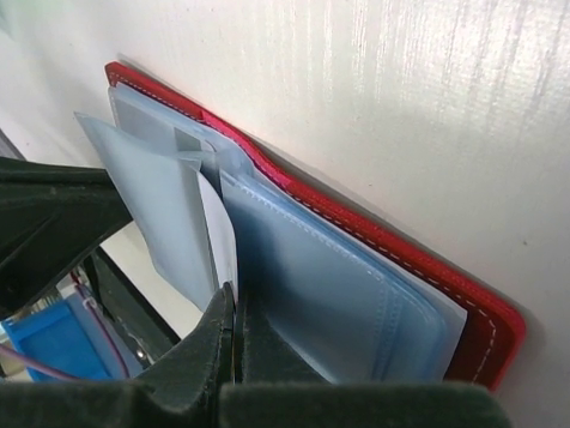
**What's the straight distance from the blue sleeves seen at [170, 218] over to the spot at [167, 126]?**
About 3.8 centimeters.

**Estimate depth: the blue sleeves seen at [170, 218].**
About 17.5 centimeters.

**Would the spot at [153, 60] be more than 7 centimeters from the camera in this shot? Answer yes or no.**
Yes.

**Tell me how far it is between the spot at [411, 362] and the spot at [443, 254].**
About 2.5 centimeters.

